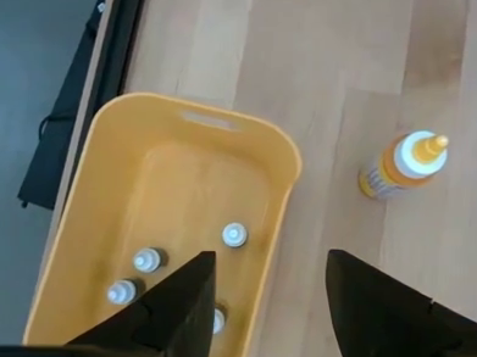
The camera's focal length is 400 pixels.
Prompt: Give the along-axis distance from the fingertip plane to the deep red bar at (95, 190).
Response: I'd need a view that shows the deep red bar, and this one doesn't.

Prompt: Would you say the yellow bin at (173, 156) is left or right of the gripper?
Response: left

